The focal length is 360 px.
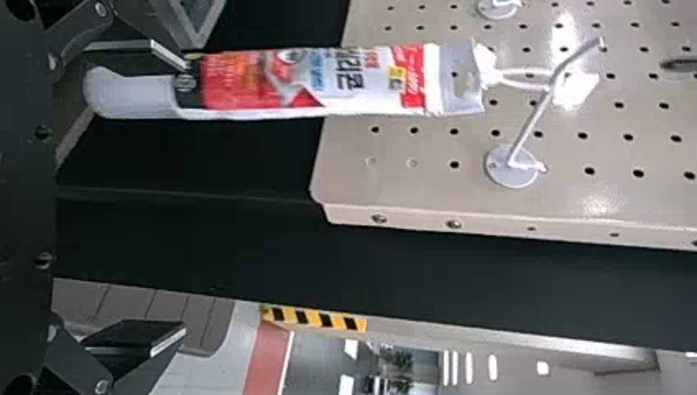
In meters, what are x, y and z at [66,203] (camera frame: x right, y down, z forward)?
(-0.256, 0.007, 0.315)

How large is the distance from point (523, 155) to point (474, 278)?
0.090 m

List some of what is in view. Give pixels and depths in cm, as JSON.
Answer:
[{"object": "tube", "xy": [286, 79], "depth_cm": 17.4}]

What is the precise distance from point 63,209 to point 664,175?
464 mm

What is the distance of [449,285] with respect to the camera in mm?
243

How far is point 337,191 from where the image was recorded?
24.7cm

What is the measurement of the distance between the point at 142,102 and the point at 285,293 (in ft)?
0.490

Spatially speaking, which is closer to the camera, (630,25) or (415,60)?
(415,60)

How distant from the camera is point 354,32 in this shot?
0.326m

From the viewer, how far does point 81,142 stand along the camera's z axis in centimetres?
34.8

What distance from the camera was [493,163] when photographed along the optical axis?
0.240 metres

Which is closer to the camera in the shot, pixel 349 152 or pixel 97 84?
pixel 97 84

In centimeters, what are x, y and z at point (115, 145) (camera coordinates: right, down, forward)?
(-22.5, -4.7, 33.5)

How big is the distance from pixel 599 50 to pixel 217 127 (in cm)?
32.4

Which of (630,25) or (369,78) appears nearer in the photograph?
(369,78)

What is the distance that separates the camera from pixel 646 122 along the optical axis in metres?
0.245

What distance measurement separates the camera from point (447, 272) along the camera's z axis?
247 mm

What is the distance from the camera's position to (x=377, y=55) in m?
0.175
